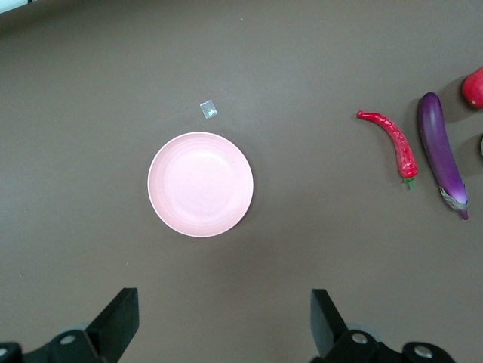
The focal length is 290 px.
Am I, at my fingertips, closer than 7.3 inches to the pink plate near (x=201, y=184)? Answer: No
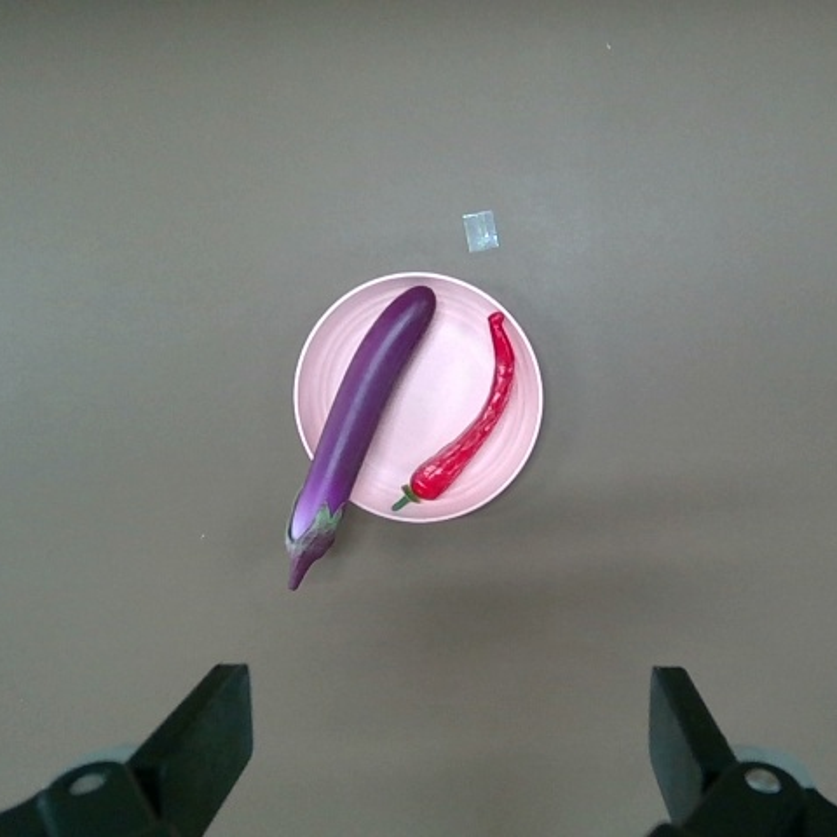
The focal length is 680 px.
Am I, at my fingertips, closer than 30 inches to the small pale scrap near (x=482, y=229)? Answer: Yes
